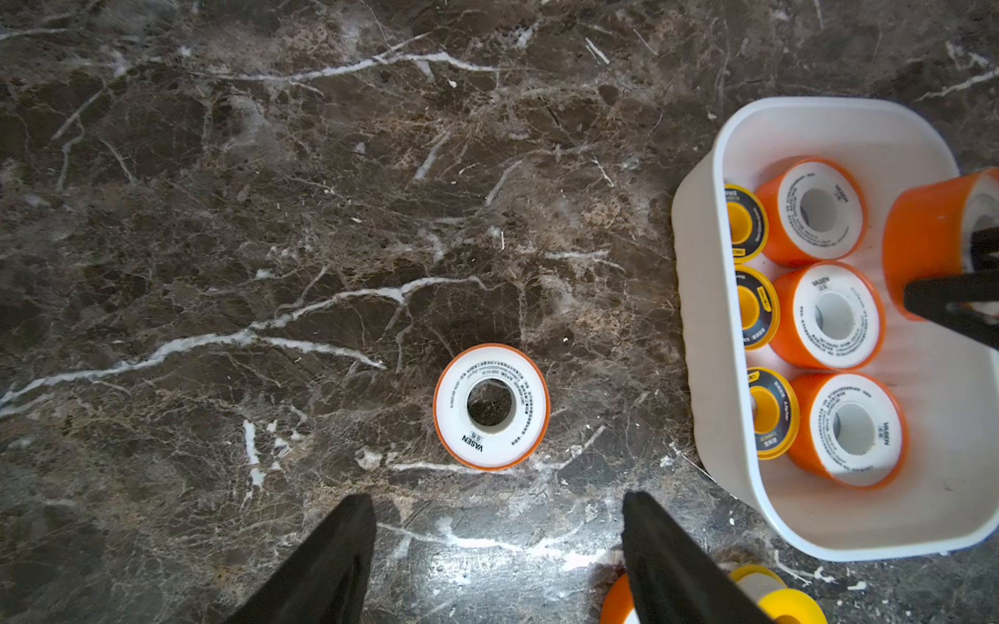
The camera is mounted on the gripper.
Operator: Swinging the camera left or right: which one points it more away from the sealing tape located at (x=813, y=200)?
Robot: Left
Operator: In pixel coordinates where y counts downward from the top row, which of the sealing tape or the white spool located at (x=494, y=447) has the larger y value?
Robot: The white spool
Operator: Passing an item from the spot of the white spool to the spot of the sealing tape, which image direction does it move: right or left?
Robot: Right
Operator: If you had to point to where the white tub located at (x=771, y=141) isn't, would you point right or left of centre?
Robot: Left
